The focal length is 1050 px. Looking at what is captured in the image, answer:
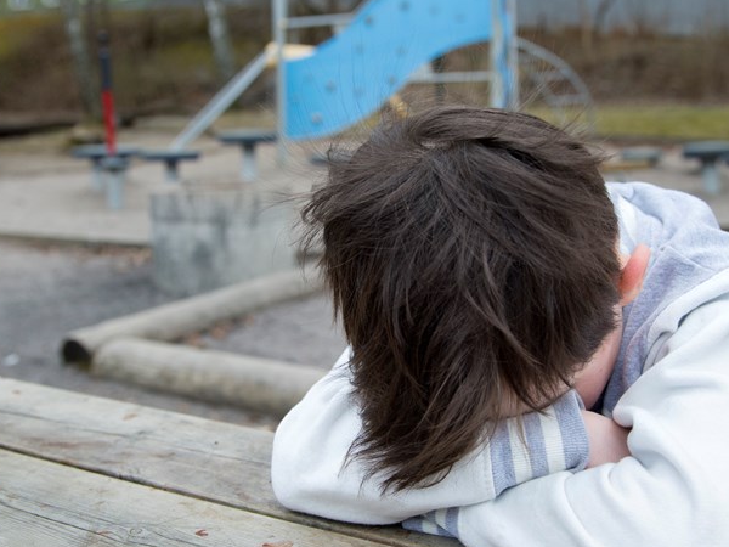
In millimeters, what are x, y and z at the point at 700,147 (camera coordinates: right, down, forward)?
(2769, -1036, 8624)

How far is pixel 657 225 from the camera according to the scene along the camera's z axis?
50.0 inches

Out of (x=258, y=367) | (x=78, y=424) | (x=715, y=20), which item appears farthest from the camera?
(x=715, y=20)

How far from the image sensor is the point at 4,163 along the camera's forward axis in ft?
47.8

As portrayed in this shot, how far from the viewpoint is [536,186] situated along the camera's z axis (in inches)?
38.5

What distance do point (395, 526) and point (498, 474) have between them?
0.57 feet

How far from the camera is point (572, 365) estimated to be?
39.6 inches

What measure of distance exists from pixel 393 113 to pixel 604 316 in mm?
352

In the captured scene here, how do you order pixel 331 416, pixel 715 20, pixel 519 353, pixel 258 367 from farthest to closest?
pixel 715 20 > pixel 258 367 > pixel 331 416 > pixel 519 353

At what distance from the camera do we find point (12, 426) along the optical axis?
156 centimetres

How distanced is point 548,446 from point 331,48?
27.8 ft

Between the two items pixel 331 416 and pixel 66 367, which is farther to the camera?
pixel 66 367

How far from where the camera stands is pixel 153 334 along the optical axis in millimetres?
4126

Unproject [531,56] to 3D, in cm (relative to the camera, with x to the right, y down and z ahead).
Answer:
(200, -259, 1259)

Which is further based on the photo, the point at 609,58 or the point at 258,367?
the point at 609,58

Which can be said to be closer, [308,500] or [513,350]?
[513,350]

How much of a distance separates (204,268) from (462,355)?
179 inches

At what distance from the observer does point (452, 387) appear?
0.97 meters

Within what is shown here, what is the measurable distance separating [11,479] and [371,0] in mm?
7905

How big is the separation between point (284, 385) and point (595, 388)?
214 centimetres

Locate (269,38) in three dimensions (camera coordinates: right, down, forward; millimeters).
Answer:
(-2190, -5414, 24515)

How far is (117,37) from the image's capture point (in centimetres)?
2518

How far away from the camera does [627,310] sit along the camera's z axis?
119cm
